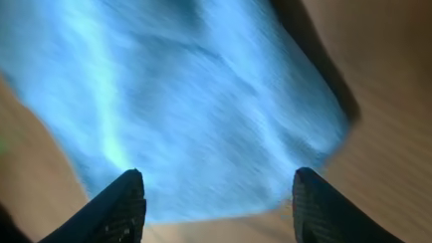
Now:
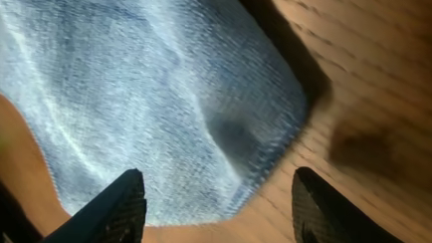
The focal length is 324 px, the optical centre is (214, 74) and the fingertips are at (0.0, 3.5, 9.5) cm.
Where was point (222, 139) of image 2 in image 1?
[285, 149]
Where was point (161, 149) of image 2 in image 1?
[222, 157]
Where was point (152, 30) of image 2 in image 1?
[228, 66]
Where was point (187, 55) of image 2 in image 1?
[269, 89]
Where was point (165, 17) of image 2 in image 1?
[252, 60]
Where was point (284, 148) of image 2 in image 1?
[332, 157]
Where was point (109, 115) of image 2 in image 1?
[168, 129]
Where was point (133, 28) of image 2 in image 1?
[209, 63]
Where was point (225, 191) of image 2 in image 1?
[277, 189]
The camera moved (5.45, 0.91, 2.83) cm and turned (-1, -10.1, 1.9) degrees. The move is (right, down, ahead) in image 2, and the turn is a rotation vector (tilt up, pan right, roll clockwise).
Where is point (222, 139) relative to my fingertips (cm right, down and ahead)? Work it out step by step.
Same point in image 1: (285, 149)
Lens distortion: small
With the camera's turn undone = (285, 149) rotated by (1, 10.1, -1.9) degrees = (350, 144)
Shift in x = 350 - 222 = 128 px
Pixels from centre = 350 - 214 = 136 px
Depth = (focal length × move right - pixels from centre × move ahead) / shift = (324 × 5.45 - 136 × 2.83) / 128 = (1765.8 - 384.88) / 128 = 1380.92 / 128 = 10.8 cm
Right of the camera = (x - centre x) × depth / focal length = (222 - 214) × 10.8 / 324 = 0.3 cm
Down from the camera = (y - centre y) × depth / focal length = (139 - 74) × 10.8 / 324 = 2.2 cm
From the fingertips = (right, down, depth) - fingertips = (0.3, 2.2, 10.8) - (0.0, 3.5, 9.5) = (0.3, -1.3, 1.3) cm
Between the fingers? no
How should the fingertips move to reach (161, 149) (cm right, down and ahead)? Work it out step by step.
Same point in image 1: (222, 157)
Lens distortion: small
With the camera's turn undone = (222, 157) rotated by (1, 10.1, -1.9) degrees = (283, 151)
Shift in x = 283 - 161 = 122 px
Pixels from centre = 283 - 214 = 69 px
Depth = (focal length × move right - pixels from centre × move ahead) / shift = (324 × 5.45 - 69 × 2.83) / 122 = (1765.8 - 195.27) / 122 = 1570.53 / 122 = 12.9 cm
Right of the camera = (x - centre x) × depth / focal length = (161 - 214) × 12.9 / 324 = -2.1 cm
Down from the camera = (y - centre y) × depth / focal length = (149 - 74) × 12.9 / 324 = 3.0 cm
From the fingertips = (right, down, depth) - fingertips = (-2.1, 3.0, 12.9) - (0.0, 3.5, 9.5) = (-2.1, -0.5, 3.4) cm
Between the fingers? no
